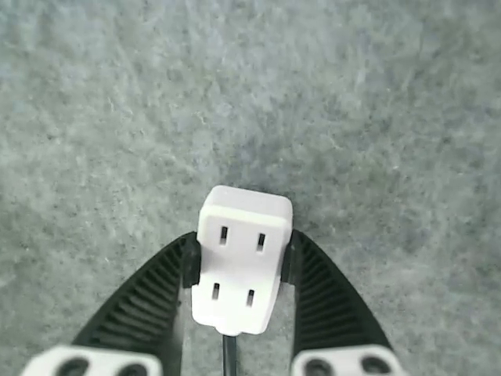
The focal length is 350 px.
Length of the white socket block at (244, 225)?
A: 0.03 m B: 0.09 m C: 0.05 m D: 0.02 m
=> C
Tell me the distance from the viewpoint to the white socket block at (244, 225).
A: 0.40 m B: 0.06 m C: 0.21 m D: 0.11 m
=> D
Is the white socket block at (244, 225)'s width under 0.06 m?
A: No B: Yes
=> B
